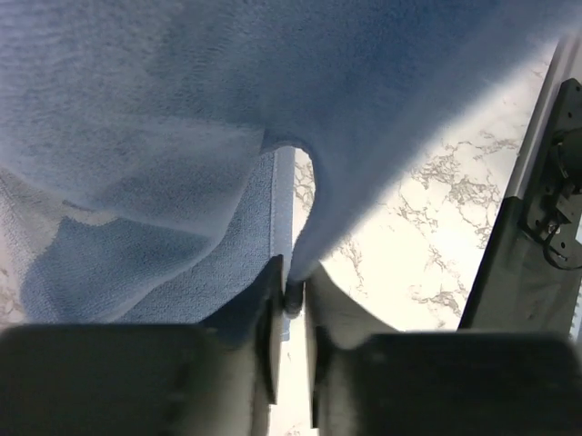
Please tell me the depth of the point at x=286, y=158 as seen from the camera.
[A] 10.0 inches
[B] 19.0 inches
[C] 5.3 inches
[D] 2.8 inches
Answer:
A
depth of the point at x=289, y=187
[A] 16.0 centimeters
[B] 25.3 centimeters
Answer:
B
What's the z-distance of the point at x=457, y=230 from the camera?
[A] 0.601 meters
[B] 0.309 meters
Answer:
B
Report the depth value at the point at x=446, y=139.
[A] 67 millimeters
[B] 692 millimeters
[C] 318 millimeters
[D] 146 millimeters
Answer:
C
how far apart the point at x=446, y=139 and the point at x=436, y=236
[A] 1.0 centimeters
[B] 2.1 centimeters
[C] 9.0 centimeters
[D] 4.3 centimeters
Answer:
C
